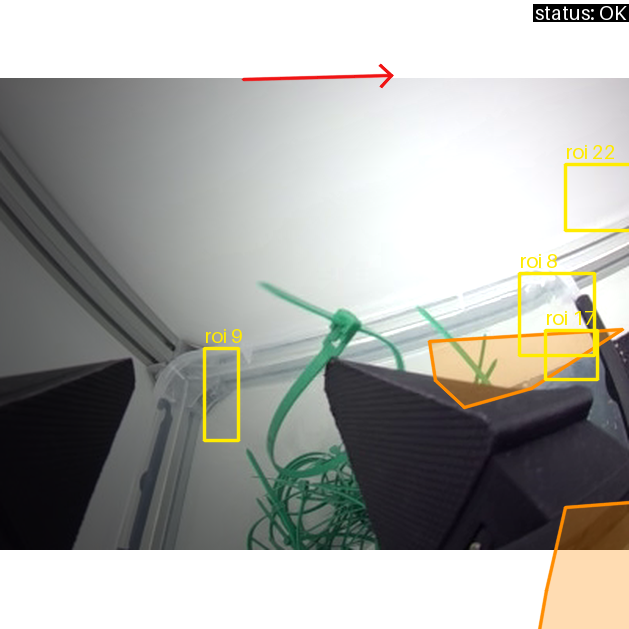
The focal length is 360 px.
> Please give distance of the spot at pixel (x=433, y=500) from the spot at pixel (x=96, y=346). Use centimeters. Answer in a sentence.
That's roughly 36.7 cm.
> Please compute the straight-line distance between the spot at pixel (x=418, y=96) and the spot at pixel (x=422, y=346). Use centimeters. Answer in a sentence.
My estimate is 25.1 cm.
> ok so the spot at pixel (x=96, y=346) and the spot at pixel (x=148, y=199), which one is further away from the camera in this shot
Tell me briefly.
Farther: the spot at pixel (x=96, y=346)
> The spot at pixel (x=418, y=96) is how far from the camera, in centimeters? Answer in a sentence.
That's 22.7 cm.
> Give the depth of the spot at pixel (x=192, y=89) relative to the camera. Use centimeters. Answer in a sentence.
That's 21.3 cm.
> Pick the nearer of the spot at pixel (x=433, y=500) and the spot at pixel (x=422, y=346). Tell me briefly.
The spot at pixel (x=433, y=500), by the look of it.
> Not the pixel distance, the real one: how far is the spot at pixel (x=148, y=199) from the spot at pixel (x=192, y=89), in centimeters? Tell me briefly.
11.2 cm or so.
